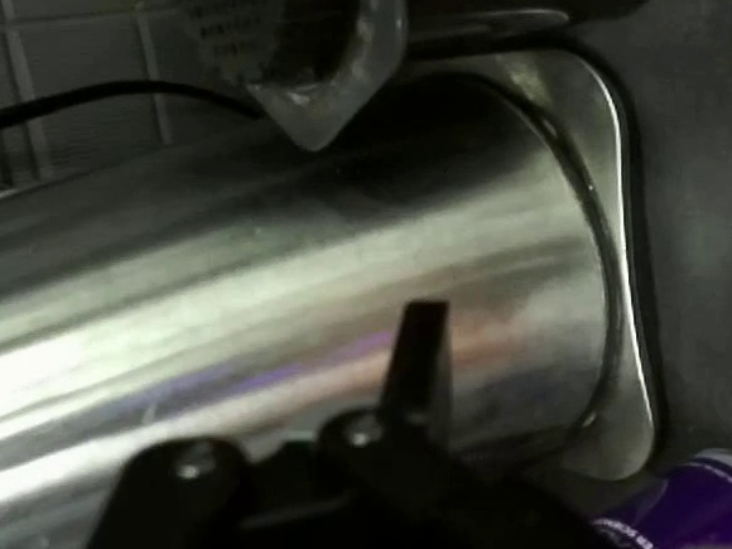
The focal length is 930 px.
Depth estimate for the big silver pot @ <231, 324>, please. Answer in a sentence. From the lens, the big silver pot @ <231, 324> is about 10.6 inches away.
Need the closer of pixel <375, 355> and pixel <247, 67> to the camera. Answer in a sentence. Weighing pixel <375, 355> against pixel <247, 67> for camera distance, the nearer is pixel <247, 67>.
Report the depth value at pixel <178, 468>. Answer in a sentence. The depth of pixel <178, 468> is 4.3 inches.
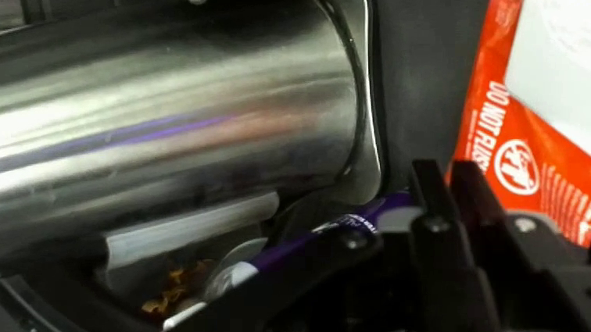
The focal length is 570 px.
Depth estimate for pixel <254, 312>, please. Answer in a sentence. From the lens, pixel <254, 312> is about 3.9 inches away.
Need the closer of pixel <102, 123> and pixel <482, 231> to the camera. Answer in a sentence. Weighing pixel <102, 123> against pixel <482, 231> for camera distance, the nearer is pixel <482, 231>.
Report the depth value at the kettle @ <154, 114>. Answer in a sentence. The depth of the kettle @ <154, 114> is 12.0 inches.
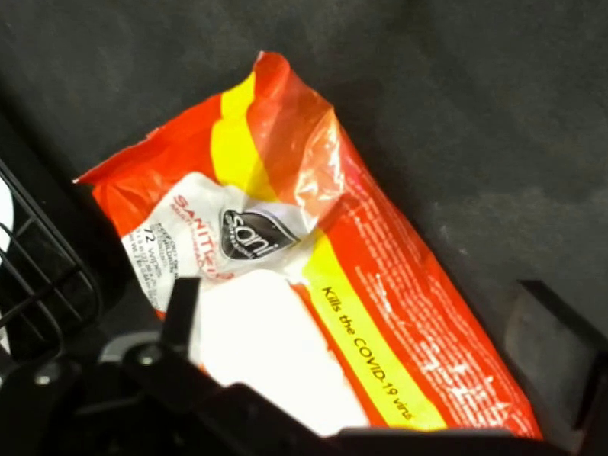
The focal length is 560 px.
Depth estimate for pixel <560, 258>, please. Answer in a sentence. From the lens, pixel <560, 258> is about 9.7 inches away.
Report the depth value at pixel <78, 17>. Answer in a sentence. The depth of pixel <78, 17> is 11.7 inches.
